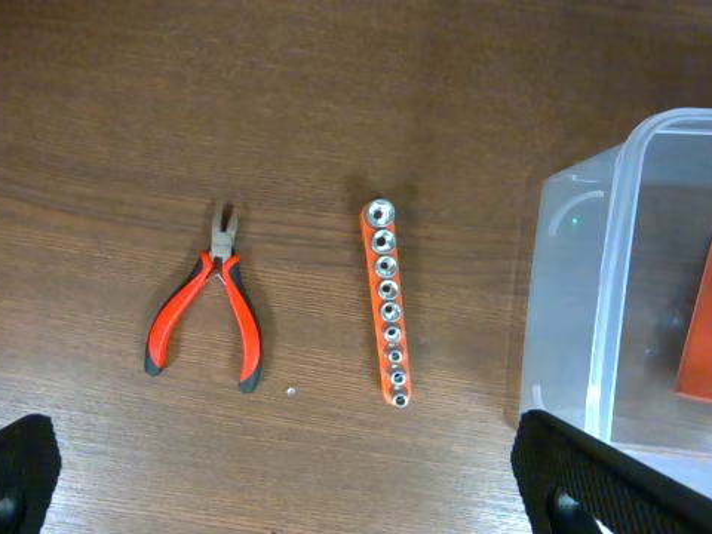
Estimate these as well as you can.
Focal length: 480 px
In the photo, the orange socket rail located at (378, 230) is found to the right of the gripper.
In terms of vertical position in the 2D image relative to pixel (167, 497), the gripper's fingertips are further up.
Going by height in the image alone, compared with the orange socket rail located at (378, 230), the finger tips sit lower.
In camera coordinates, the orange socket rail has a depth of 0.272 metres.
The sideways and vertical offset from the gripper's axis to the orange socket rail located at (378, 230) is 0.051 metres to the right and 0.029 metres down.
